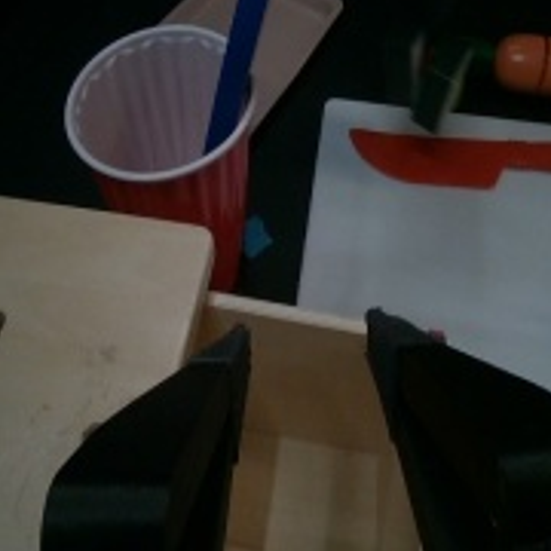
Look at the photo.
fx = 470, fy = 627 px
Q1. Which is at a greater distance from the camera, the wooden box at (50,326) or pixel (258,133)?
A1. pixel (258,133)

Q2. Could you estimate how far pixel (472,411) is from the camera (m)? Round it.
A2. 0.08 m

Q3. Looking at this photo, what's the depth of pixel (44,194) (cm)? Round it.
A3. 35 cm

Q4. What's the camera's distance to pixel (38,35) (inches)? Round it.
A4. 18 in

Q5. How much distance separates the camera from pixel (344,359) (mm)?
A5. 192 mm

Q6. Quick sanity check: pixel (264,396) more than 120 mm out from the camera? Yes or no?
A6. yes

